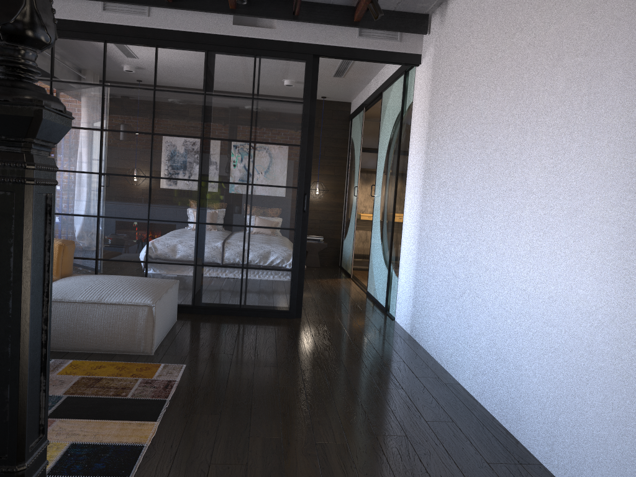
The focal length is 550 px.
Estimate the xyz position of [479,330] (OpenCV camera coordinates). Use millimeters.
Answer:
(953, 524, 3255)

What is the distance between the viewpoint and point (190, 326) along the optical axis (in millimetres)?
4478

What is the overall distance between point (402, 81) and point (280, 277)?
2.34 m

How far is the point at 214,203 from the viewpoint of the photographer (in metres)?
4.89

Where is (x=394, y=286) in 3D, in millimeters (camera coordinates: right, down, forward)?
(759, 438, 5493)

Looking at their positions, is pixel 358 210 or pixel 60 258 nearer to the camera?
pixel 60 258

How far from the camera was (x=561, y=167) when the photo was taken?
2453 mm

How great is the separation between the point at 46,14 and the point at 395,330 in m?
4.07

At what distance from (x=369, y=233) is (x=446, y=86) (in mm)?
5248

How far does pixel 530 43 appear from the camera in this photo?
9.30ft

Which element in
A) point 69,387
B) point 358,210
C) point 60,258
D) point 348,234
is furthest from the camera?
point 358,210

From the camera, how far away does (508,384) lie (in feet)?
9.31

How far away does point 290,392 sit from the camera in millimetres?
3136

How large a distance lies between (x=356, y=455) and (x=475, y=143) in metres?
2.08

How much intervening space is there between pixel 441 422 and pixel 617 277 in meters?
1.24

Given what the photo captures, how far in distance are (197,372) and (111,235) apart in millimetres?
2018

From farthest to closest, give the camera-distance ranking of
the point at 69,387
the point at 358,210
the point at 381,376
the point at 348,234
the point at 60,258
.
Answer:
the point at 358,210 > the point at 348,234 > the point at 60,258 > the point at 381,376 > the point at 69,387

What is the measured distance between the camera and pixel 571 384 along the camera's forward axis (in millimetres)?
2269

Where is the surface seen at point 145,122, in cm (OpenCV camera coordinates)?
(-149, -104, 477)

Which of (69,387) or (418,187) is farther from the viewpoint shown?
(418,187)

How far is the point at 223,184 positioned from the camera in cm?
488

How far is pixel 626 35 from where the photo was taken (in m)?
2.06

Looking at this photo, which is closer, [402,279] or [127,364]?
[127,364]
